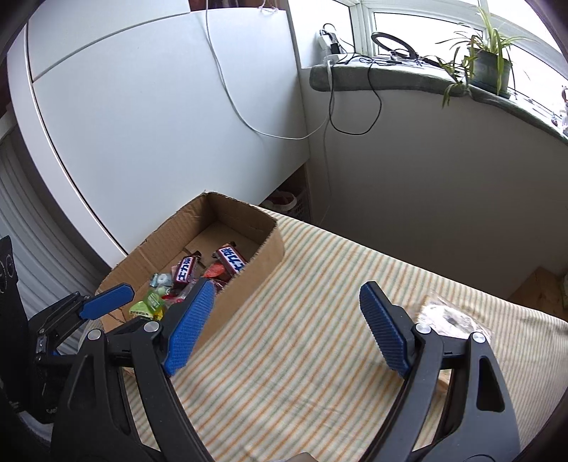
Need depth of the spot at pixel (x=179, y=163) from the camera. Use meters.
0.371 m
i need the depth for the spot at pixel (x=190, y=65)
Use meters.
0.298 m
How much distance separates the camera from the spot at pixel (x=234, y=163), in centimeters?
48.5 cm
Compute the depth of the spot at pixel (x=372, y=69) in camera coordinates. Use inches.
16.2 in
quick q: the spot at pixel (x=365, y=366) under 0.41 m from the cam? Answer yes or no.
yes
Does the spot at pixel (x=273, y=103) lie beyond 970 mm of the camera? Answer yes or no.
no
